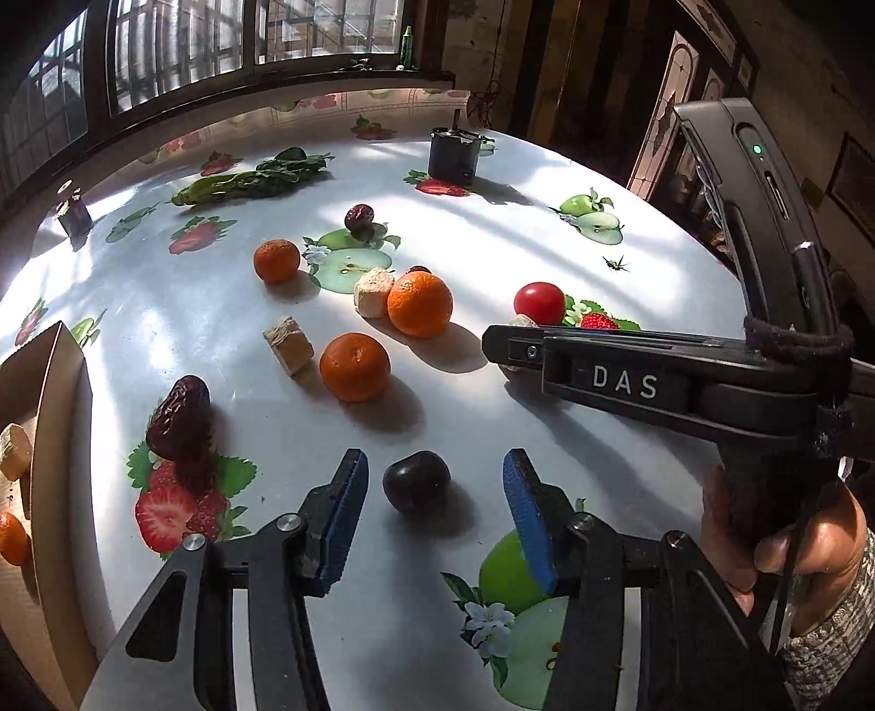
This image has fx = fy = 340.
To put the orange at 420,299 on the opposite side of the beige chunk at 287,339 in the camera's view, should it be moved left or right?
A) left
B) right
A
To move the view from the orange at 420,299 over to the beige chunk, should the frame pan right or left?
A) right
B) left
B
